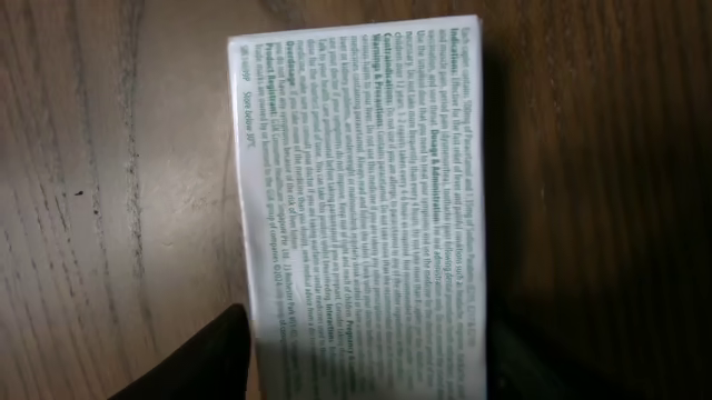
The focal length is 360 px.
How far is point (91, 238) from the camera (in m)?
0.111
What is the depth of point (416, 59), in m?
0.071
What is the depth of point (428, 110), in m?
0.072
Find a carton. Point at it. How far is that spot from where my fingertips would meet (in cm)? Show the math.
Where the fingertips would meet: at (352, 330), depth: about 9.5 cm
Carton: at (363, 200), depth: about 7.6 cm
Ahead = object depth - fingertip depth = 7.6 - 9.5 = -1.9 cm
Right of the fingertips: about 0.2 cm
Down from the fingertips: about -3.4 cm
Distance = sqrt(ahead^2 + right^2 + down^2) = sqrt((-1.9)^2 + 0.2^2 + (-3.4)^2) = 3.9 cm
